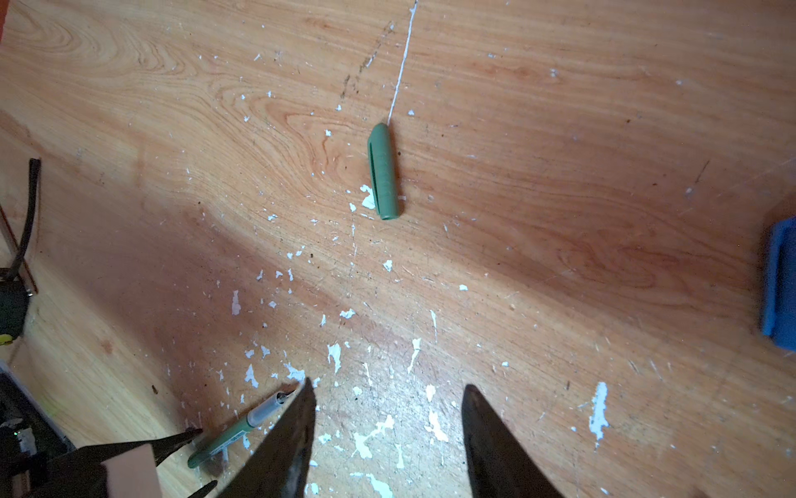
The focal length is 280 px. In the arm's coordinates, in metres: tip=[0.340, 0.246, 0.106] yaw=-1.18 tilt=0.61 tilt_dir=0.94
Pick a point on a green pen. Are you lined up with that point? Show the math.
Green pen: at (263, 410)
Spot straight below the gripper: (433, 331)
Offset right in the image ≈ -0.128 m
Offset up in the image ≈ -0.064 m
Image right, in the arm's axes = (cos(yaw), sin(yaw)) = (cos(-1.18), sin(-1.18)) = (0.381, -0.925)
Image up, in the arm's axes = (-sin(yaw), cos(yaw)) = (0.925, 0.381)
Move = offset right × image right + offset up × image up = -0.128 × (0.381, -0.925) + (-0.064) × (0.925, 0.381) = (-0.108, 0.094) m
Target = tip + move = (0.340, 0.246) + (-0.108, 0.094) = (0.232, 0.340) m
Length of the move = √((-0.108)² + 0.094²) = 0.143 m
Lined up (within 0.02 m)? 0.143 ≥ 0.02, so no
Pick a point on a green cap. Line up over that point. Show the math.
Green cap: at (379, 144)
Spot straight below the gripper: (433, 331)
Offset right in the image ≈ -0.031 m
Offset up in the image ≈ 0.113 m
Image right, in the arm's axes = (cos(yaw), sin(yaw)) = (cos(-1.18), sin(-1.18)) = (0.381, -0.925)
Image up, in the arm's axes = (-sin(yaw), cos(yaw)) = (0.925, 0.381)
Move = offset right × image right + offset up × image up = -0.031 × (0.381, -0.925) + 0.113 × (0.925, 0.381) = (0.093, 0.072) m
Target = tip + move = (0.340, 0.246) + (0.093, 0.072) = (0.433, 0.318) m
Length of the move = √(0.093² + 0.072²) = 0.118 m
Lined up to begin with (within 0.02 m)? 0.118 ≥ 0.02, so no
